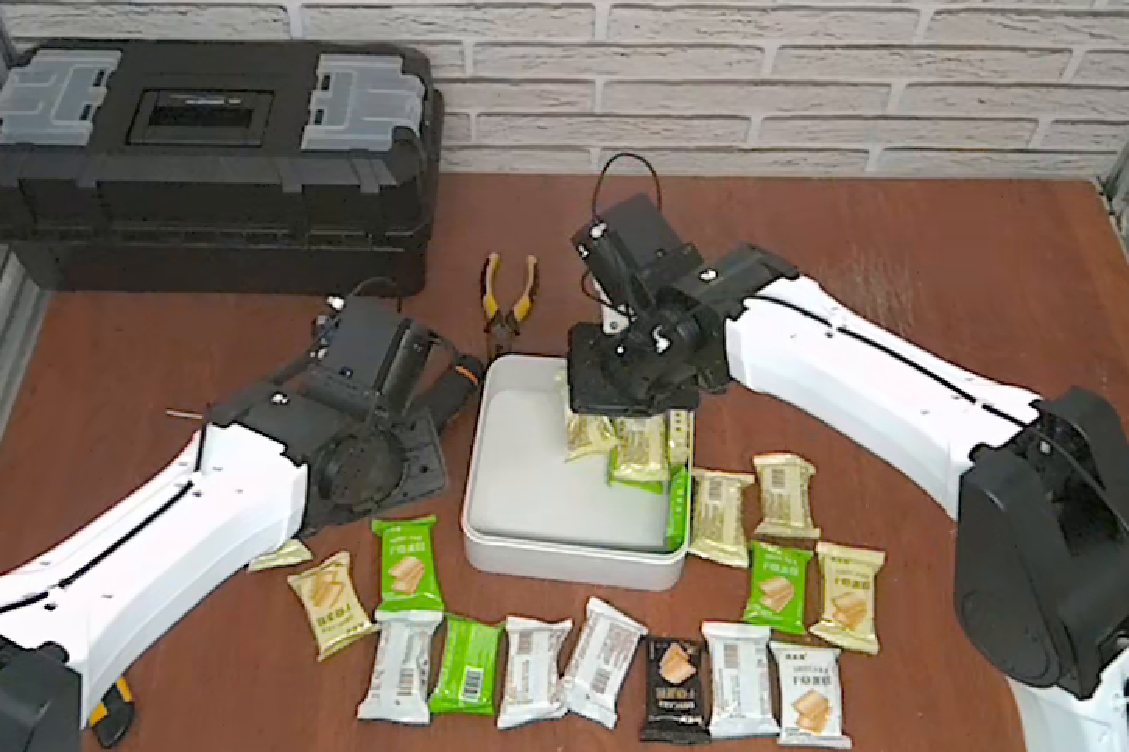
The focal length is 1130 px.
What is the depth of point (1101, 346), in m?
1.101
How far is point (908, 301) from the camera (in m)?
1.130
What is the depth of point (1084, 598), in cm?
55.0
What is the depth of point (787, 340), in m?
0.641
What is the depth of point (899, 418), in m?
0.586
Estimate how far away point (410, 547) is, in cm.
94.3
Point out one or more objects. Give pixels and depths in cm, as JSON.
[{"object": "black cookie packet", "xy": [676, 673], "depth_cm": 87.4}, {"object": "yellow handled small pliers", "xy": [500, 335], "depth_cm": 109.2}, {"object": "black toolbox", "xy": [260, 168], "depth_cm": 100.7}]
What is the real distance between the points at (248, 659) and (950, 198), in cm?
85.6
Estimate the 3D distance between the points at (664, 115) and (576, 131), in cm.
9.6
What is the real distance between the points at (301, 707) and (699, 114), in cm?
71.0
